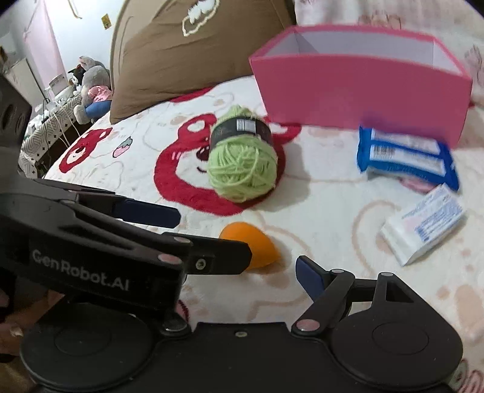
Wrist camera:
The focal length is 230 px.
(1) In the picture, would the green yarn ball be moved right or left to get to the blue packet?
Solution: Right
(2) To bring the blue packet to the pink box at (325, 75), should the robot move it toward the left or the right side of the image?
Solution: Left
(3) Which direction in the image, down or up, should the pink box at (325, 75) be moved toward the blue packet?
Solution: Down
